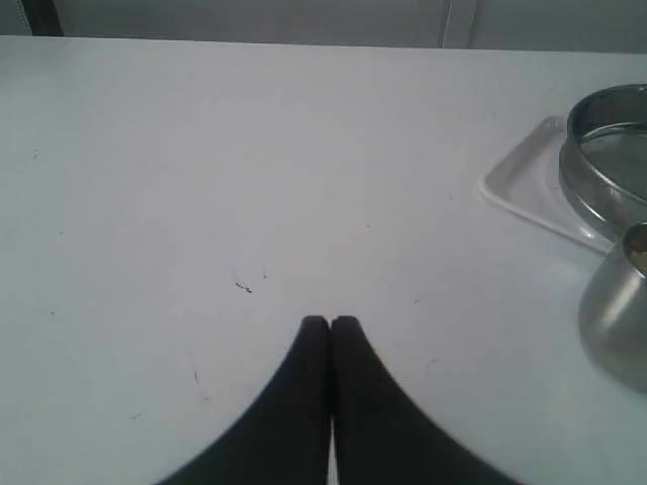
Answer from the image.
The cup @ column 617, row 312: nearer than 20 inches to the end effector's fingertips? (yes/no)
yes
